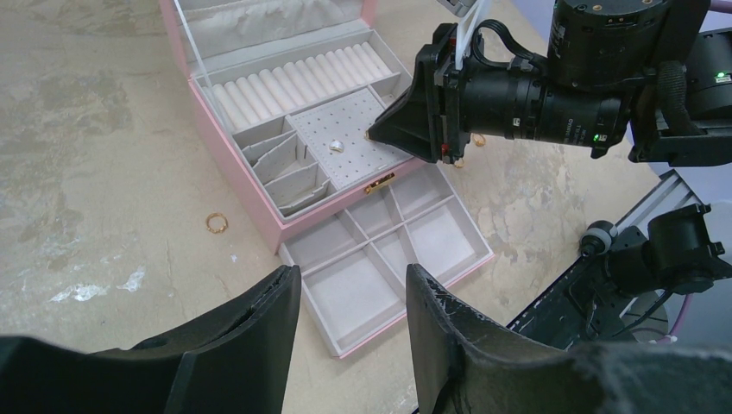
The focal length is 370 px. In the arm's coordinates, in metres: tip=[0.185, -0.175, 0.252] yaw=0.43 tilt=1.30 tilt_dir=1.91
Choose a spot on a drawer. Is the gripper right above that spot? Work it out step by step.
Drawer: pixel (407, 226)
Spot straight below the gripper: (285, 343)
Gap right in the picture ≈ 0.127 m
Gap up in the picture ≈ 0.136 m
Picture right, in the arm's axes = (cos(yaw), sin(yaw)) = (cos(0.43), sin(0.43)) = (0.909, 0.417)
Picture up, in the arm's axes = (-sin(yaw), cos(yaw)) = (-0.417, 0.909)
Move = gap right × picture right + gap up × picture up = 0.127 × (0.909, 0.417) + 0.136 × (-0.417, 0.909) = (0.059, 0.177) m
Goal = tip + move = (0.185, -0.175) + (0.059, 0.177) = (0.244, 0.002) m
Distance to move = √(0.059² + 0.177²) = 0.187 m
Lined up (within 0.02 m)? 0.187 ≥ 0.02, so no
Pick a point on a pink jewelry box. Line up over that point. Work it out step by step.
Pink jewelry box: pixel (296, 73)
Spot straight below the gripper: (285, 343)
Gap right in the picture ≈ -0.025 m (measured parallel to the ground, though from here the point appears right of the landing spot)
Gap up in the picture ≈ 0.268 m
Picture right, in the arm's axes = (cos(yaw), sin(yaw)) = (cos(0.43), sin(0.43)) = (0.909, 0.417)
Picture up, in the arm's axes = (-sin(yaw), cos(yaw)) = (-0.417, 0.909)
Move = gap right × picture right + gap up × picture up = -0.025 × (0.909, 0.417) + 0.268 × (-0.417, 0.909) = (-0.134, 0.233) m
Goal = tip + move = (0.185, -0.175) + (-0.134, 0.233) = (0.051, 0.058) m
Distance to move = √((-0.134)² + 0.233²) = 0.269 m
Lined up before moving (within 0.02 m)? 0.269 ≥ 0.02, so no
